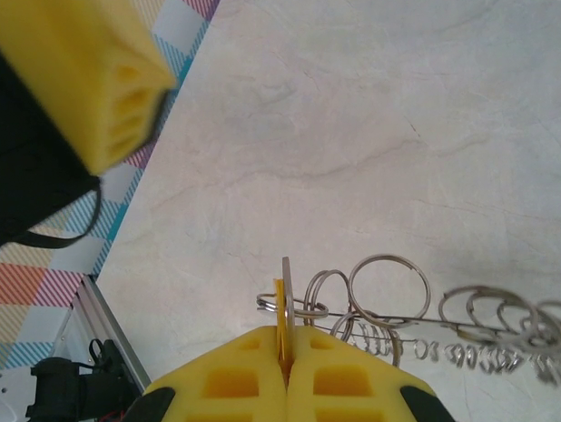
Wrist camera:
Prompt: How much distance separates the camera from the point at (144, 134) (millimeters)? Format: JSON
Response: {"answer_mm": 108}

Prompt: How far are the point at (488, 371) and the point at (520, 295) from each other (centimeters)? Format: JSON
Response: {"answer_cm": 6.1}

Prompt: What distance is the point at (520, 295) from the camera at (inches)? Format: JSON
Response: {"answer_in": 10.2}

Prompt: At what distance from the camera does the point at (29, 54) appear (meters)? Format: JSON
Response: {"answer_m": 0.089}

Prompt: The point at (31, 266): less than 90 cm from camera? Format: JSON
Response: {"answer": true}

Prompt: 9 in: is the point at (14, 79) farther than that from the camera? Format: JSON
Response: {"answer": false}

